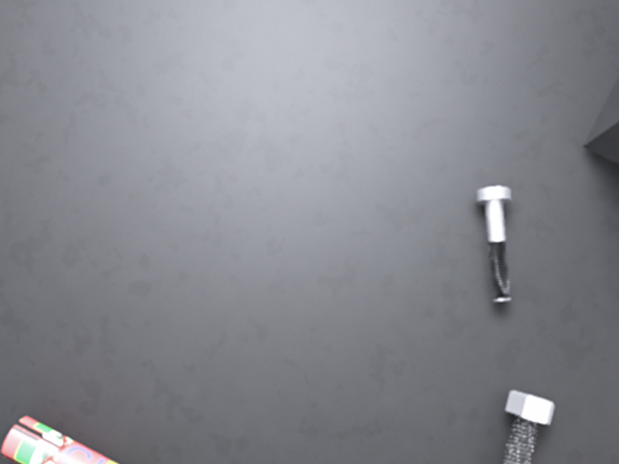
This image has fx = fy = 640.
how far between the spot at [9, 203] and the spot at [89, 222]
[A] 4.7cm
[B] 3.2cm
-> B
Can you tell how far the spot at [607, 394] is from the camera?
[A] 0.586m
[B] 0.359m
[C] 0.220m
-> C
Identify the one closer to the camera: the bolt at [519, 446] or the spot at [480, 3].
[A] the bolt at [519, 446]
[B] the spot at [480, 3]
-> A
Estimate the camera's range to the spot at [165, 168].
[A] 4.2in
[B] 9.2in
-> B
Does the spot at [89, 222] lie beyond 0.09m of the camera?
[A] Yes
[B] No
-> A
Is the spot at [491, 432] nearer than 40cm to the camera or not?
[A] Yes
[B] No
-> A
